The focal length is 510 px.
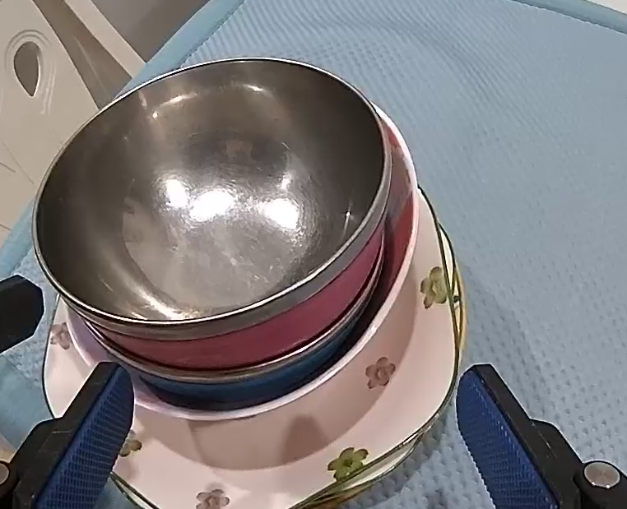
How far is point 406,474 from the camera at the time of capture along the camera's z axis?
199mm

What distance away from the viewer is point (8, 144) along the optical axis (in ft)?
1.21

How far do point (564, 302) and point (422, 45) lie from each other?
212 mm

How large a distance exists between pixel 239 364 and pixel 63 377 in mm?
84

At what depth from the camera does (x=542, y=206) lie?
0.26m

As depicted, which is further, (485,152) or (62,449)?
(485,152)

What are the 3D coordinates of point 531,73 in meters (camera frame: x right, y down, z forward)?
(0.153, -0.123, 0.313)

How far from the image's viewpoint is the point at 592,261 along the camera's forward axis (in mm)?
237

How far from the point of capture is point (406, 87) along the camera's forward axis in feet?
1.04

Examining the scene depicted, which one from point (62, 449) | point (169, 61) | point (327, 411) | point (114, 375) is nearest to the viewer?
point (62, 449)

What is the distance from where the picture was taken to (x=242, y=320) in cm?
12.3

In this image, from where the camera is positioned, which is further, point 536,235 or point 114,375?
point 536,235

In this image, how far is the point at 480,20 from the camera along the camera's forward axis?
34.9 cm

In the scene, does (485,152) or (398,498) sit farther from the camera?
(485,152)

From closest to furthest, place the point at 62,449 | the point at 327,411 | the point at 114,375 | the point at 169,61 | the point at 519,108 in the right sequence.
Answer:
the point at 62,449, the point at 114,375, the point at 327,411, the point at 519,108, the point at 169,61

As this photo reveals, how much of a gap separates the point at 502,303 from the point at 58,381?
20.0cm

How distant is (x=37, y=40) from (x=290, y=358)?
1.325 ft

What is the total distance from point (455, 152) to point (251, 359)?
0.662 ft

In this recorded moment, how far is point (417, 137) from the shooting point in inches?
11.59

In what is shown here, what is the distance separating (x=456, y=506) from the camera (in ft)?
0.62

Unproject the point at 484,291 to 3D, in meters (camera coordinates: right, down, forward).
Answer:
(0.084, 0.019, 0.239)

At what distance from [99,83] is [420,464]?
1.473 feet

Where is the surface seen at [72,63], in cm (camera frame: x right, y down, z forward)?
(-22.9, -18.2, 42.0)
